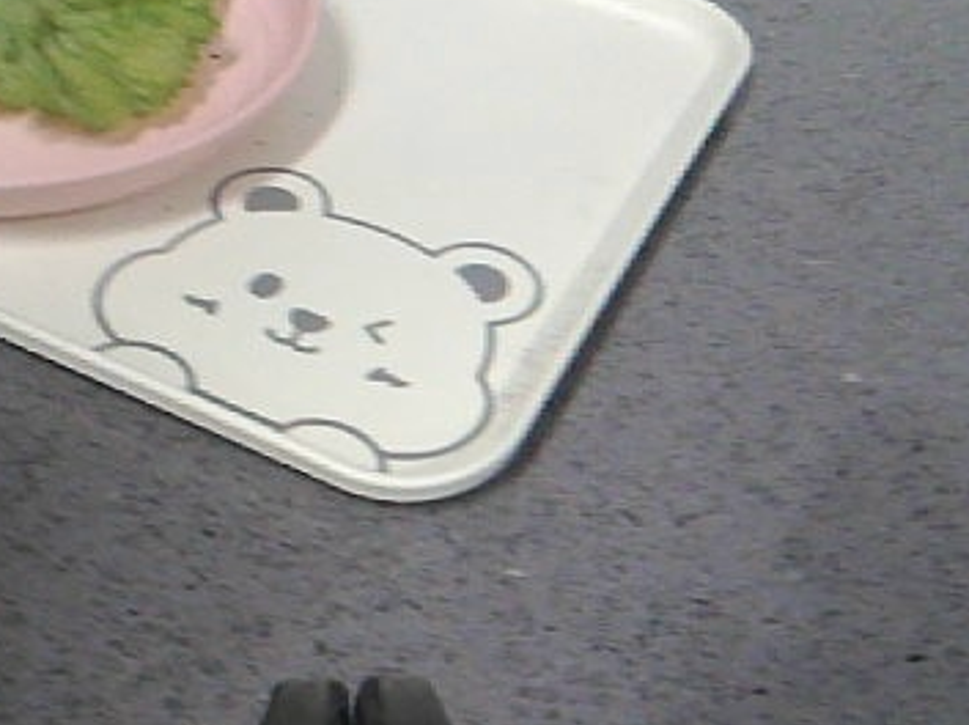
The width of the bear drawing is 103 millimeters.
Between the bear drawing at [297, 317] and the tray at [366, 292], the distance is 23 millimeters.
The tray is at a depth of 390 millimeters.
